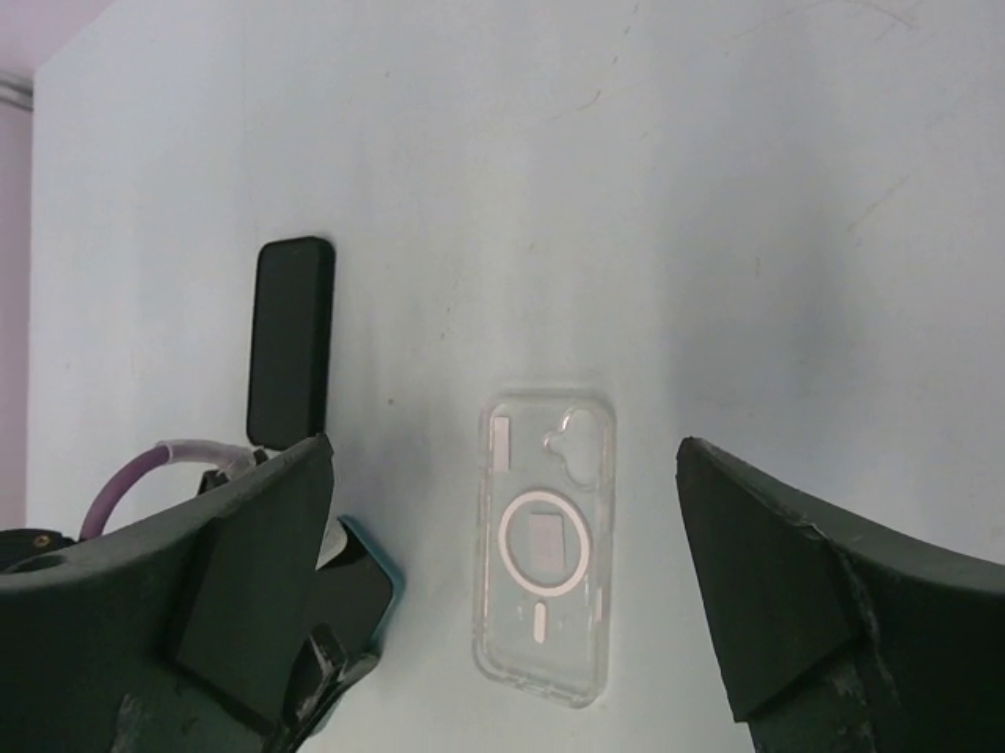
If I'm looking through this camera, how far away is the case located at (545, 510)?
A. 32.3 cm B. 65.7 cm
A
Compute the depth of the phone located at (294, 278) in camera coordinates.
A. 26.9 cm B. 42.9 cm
B
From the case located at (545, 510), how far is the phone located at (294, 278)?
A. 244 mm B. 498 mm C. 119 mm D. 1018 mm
A
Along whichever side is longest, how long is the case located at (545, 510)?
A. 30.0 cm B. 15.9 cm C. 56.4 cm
B
